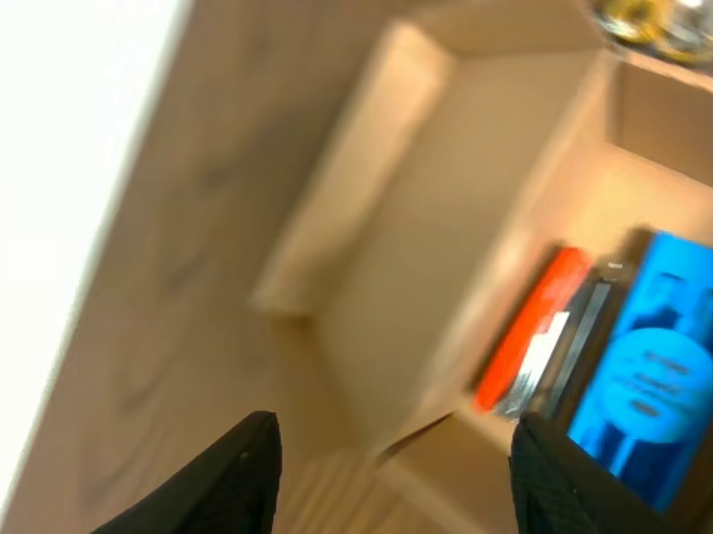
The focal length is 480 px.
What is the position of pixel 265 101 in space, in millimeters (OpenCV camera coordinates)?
(-70, -128, 378)

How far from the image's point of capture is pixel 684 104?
17.7 centimetres

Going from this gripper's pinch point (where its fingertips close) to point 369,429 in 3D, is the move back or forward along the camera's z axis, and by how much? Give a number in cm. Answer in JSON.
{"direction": "forward", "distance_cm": 12.6}

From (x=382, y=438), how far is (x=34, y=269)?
36.0 cm

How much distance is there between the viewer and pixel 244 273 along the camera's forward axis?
14.60 inches

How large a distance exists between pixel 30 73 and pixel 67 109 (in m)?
0.034

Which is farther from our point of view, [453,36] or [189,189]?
[189,189]

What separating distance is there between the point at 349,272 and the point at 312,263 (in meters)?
0.026

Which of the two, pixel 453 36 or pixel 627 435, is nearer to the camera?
pixel 627 435

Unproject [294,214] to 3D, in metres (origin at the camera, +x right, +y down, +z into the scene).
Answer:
(-0.044, -0.038, 0.355)

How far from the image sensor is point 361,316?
0.886 ft

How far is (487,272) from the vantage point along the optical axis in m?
0.187

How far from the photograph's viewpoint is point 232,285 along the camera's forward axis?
1.231 ft

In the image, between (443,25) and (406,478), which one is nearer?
(406,478)

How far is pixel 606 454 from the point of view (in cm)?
22.9

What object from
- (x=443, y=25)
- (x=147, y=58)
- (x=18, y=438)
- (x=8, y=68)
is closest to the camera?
(x=443, y=25)

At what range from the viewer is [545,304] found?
248mm

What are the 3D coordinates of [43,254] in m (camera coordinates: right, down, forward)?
(-0.263, -0.011, 0.424)

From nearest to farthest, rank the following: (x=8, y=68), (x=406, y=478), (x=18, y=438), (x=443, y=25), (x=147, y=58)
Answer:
1. (x=406, y=478)
2. (x=443, y=25)
3. (x=8, y=68)
4. (x=147, y=58)
5. (x=18, y=438)

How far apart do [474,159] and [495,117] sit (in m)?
0.021

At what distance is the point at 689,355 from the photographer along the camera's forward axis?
21.0 centimetres

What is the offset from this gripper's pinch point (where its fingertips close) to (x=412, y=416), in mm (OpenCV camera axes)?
(18, 30, 111)

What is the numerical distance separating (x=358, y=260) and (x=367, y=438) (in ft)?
0.388

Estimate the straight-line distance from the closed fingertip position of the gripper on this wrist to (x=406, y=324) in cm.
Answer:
13.4

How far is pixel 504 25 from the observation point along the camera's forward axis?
0.208 m

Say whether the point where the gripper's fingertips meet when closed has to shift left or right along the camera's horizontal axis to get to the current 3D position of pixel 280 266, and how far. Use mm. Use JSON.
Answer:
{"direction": "left", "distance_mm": 54}

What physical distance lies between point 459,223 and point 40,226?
36.4cm
